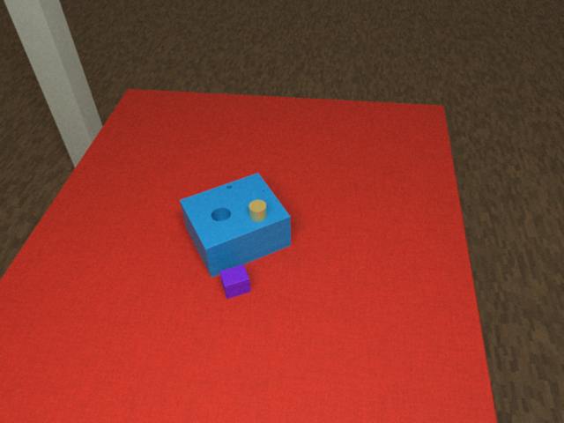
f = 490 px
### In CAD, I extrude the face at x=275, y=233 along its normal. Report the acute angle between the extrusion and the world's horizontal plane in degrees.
~0 deg

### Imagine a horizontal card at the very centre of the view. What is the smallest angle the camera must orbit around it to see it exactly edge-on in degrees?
~45 deg

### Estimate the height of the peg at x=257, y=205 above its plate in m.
~0.024 meters

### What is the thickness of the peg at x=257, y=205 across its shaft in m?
~0.030 meters

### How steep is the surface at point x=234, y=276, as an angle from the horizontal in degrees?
~0 deg

